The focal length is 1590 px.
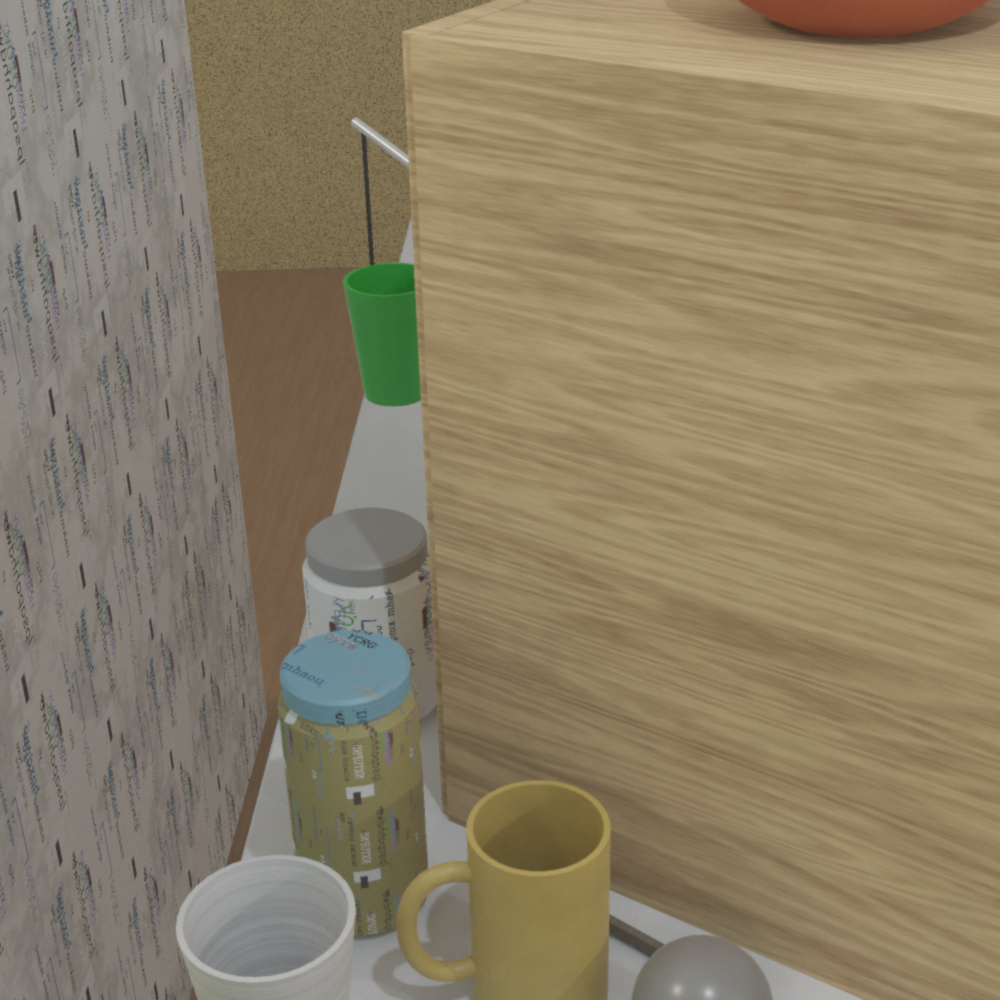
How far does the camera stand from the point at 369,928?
827mm

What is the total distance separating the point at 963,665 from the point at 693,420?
0.512 ft

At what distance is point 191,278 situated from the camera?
1831mm

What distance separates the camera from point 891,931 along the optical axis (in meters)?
0.762

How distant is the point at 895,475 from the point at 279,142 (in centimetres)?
324.3

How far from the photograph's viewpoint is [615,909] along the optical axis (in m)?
0.850

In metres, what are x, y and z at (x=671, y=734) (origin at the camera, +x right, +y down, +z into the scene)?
(0.085, 0.117, 0.788)

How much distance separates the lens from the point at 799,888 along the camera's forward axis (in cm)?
78.4

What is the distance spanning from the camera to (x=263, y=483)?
2902 mm

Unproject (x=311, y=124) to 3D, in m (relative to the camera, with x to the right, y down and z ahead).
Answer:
(-0.439, -0.875, 3.698)

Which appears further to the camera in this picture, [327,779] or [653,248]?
[327,779]

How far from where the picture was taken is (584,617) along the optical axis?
2.586 feet

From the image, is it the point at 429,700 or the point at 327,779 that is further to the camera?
the point at 429,700

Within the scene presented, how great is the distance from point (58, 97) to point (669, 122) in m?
0.859

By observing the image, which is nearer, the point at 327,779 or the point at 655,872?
the point at 327,779

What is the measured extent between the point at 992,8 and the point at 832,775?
360 millimetres

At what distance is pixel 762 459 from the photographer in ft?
2.261
